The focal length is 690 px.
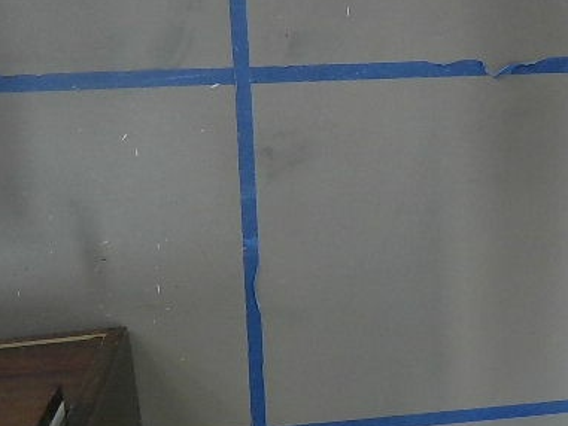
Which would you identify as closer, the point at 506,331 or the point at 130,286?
the point at 130,286

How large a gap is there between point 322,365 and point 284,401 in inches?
1.42

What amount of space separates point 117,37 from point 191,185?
0.316ft

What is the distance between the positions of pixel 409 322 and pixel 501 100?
0.517 ft

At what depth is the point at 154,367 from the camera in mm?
452

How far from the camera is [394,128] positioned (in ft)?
1.45

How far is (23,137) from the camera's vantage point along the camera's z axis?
1.383 feet

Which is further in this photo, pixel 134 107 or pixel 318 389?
pixel 318 389

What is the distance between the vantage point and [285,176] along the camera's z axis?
439 mm

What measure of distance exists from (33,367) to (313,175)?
0.20 m

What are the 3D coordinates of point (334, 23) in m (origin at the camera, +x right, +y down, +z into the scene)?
(0.031, -0.115, 0.427)

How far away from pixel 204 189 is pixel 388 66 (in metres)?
0.14

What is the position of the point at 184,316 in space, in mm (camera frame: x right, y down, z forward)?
(-65, 67, 449)

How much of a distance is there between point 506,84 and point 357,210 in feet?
0.41

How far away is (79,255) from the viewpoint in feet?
1.43

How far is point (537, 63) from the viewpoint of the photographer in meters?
0.44

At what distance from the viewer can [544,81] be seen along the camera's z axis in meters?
0.45

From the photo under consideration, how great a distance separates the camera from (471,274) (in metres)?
0.46

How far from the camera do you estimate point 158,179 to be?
17.03 inches

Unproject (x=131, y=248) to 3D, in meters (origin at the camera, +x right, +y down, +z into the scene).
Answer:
(-0.095, 0.022, 0.438)

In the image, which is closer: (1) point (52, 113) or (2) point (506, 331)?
(1) point (52, 113)
